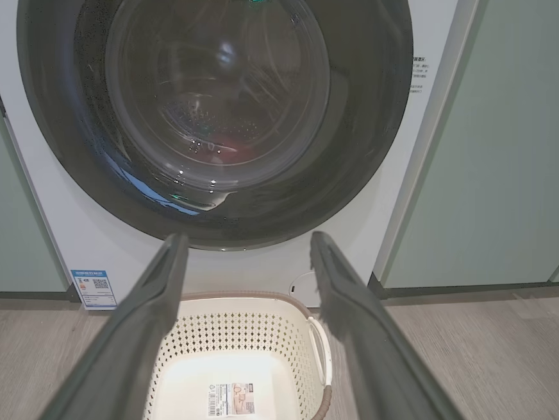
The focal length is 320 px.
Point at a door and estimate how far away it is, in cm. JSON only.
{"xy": [374, 111], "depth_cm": 41.5}
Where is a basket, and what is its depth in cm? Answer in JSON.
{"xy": [311, 360], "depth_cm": 50.5}
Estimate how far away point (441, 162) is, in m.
0.509
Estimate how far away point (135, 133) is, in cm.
47.2
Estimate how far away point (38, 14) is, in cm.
34.1
